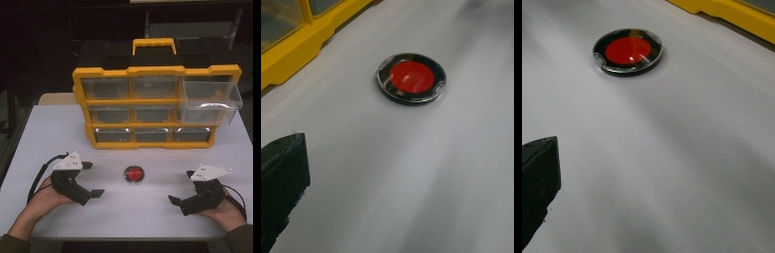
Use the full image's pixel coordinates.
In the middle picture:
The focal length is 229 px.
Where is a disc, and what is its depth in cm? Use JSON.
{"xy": [411, 78], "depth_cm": 20.1}
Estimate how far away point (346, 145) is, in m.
0.167
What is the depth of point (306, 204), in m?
0.141
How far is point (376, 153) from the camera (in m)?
0.165
